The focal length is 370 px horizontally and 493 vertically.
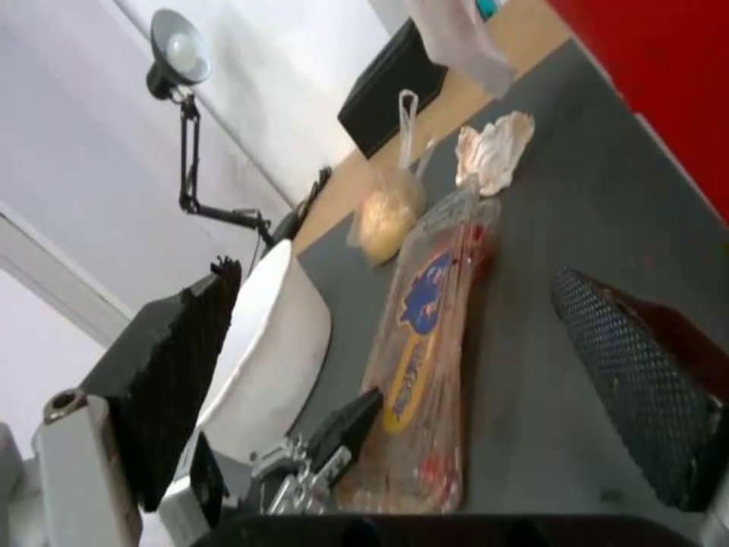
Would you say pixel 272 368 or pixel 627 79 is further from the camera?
pixel 272 368

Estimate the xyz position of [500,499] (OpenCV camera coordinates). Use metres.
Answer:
(0.075, 0.095, 0.206)

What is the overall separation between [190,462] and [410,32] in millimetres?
596

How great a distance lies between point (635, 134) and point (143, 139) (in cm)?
122.6

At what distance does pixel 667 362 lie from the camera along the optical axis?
2.98 inches

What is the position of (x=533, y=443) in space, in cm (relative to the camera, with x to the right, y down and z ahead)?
(9.4, 7.2, 20.8)

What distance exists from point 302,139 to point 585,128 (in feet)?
2.630

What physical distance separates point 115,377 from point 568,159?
12.74 inches

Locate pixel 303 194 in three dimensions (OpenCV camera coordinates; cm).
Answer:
(-19.2, -18.1, 112.3)

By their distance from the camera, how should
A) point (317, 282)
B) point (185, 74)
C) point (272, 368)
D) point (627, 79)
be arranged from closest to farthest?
point (627, 79)
point (272, 368)
point (317, 282)
point (185, 74)

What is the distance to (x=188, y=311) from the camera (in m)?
0.092

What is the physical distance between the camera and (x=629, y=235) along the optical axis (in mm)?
226

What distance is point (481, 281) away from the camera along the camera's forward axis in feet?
1.000

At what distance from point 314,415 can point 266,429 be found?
0.192 feet

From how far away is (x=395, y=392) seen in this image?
27.0 centimetres

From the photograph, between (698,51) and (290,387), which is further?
(290,387)

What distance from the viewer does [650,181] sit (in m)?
0.234

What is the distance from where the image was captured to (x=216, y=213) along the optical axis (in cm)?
98.7

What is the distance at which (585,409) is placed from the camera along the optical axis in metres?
0.195

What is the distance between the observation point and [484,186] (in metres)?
0.357

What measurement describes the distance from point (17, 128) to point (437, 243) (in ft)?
3.771

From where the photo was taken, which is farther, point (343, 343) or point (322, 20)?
point (322, 20)

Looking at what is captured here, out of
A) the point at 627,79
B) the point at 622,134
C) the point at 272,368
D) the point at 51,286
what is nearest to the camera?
the point at 627,79
